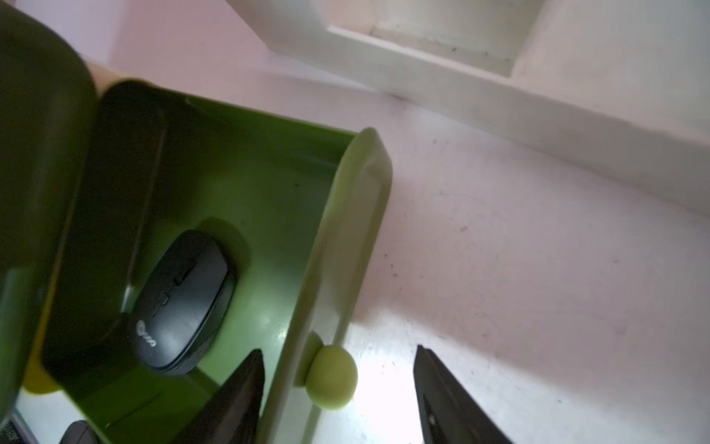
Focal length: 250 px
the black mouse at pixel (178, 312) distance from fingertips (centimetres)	13
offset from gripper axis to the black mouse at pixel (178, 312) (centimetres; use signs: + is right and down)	(-11, 4)
